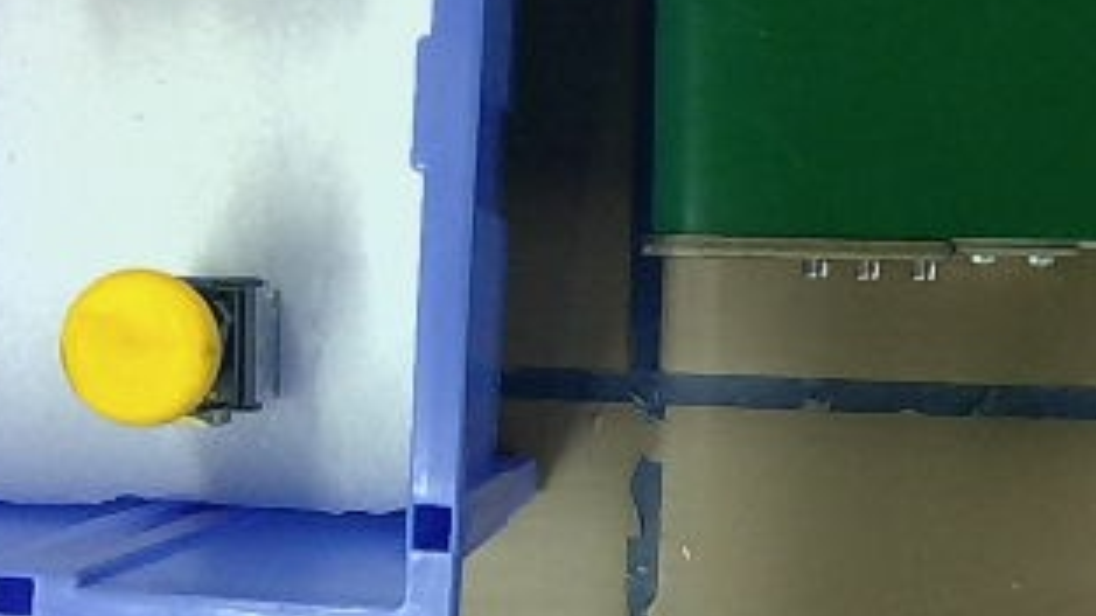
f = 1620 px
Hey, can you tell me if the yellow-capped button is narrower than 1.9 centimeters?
No

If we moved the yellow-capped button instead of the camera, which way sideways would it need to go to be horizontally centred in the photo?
right

